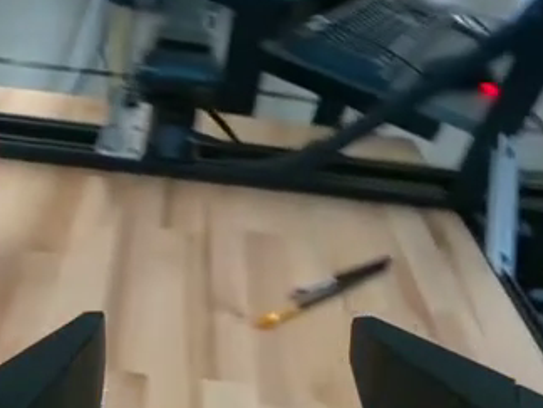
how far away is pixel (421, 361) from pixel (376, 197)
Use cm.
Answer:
It's about 60.8cm.
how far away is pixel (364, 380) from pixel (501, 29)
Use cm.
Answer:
It's about 56.6cm.
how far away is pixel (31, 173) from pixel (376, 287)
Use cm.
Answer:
It's about 38.9cm.
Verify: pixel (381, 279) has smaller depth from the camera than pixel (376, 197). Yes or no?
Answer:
Yes.
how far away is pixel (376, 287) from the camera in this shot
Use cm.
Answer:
About 55.7cm from the camera.
